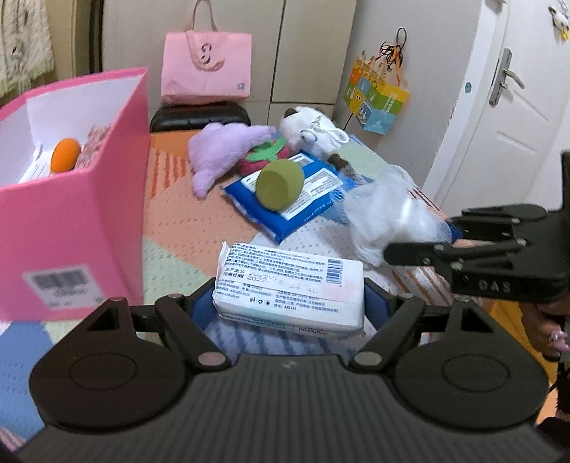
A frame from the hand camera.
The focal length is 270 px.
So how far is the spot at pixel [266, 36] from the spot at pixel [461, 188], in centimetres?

The distance is about 96.7 cm.

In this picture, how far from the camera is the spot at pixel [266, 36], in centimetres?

It's about 87.1 cm away.

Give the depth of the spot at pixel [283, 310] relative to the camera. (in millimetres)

124 mm, roughly.

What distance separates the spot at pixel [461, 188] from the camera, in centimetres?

Depth: 86.3 cm.

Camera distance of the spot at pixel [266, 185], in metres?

Somewhere near 0.223 m.

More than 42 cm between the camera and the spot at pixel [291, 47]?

yes

